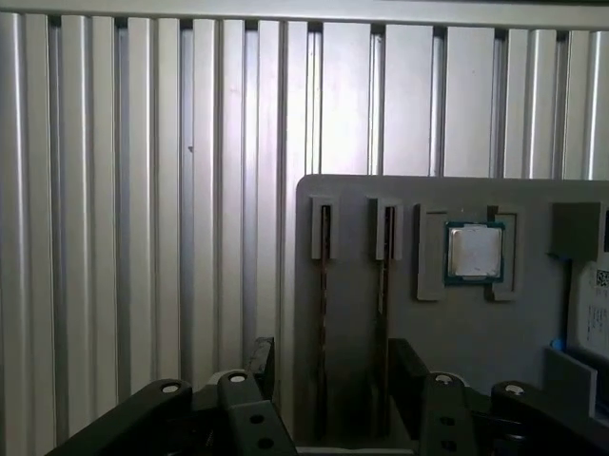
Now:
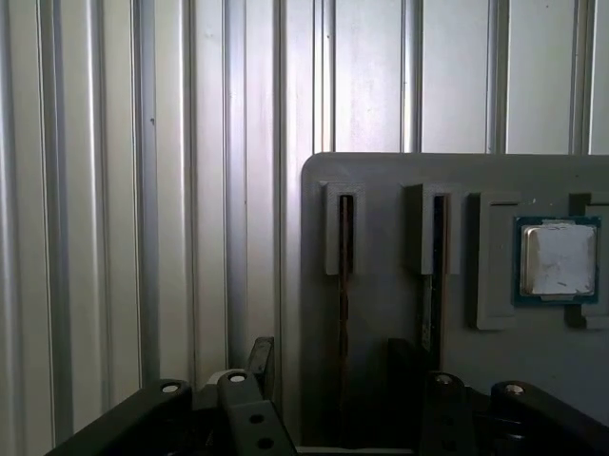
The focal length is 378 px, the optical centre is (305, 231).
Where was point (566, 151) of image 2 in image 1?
[486, 175]
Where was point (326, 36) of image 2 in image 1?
[316, 90]
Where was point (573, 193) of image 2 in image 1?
[489, 205]
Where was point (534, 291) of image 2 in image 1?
[456, 273]
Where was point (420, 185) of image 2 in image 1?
[376, 199]
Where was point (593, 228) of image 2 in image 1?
[499, 230]
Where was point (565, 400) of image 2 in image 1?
[482, 352]
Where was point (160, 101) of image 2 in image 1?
[197, 135]
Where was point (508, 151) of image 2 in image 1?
[445, 174]
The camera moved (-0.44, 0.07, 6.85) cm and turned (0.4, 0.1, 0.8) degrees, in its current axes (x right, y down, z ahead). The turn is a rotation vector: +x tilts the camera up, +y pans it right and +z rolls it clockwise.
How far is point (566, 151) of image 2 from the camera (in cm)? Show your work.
In image 1: (486, 175)
Lens distortion: small
Corrected for the turn = (486, 175) rotated by (-0.4, -0.1, -0.8) degrees = (484, 175)
Parallax in x = 484 - 566 = -82 px
Pixels from centre = 484 - 305 = 179 px
Depth = (focal length * move right - pixels from centre * move ahead) / parallax = (378 * (-0.44) - 179 * 6.85) / (-82) = (-166.32 - 1226.15) / (-82) = -1392.47 / (-82) = 17.0 cm
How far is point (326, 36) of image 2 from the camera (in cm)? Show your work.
In image 1: (316, 90)
Lens distortion: small
Corrected for the turn = (316, 90) rotated by (-0.4, -0.1, -0.8) degrees = (313, 93)
Parallax in y = 93 - 36 = 57 px
Pixels from centre = 93 - 231 = -138 px
Depth = (focal length * move down - pixels from centre * move ahead) / parallax = (378 * 0.07 - (-138) * 6.85) / 57 = (26.46 - (-945.3)) / 57 = 971.76 / 57 = 17.0 cm
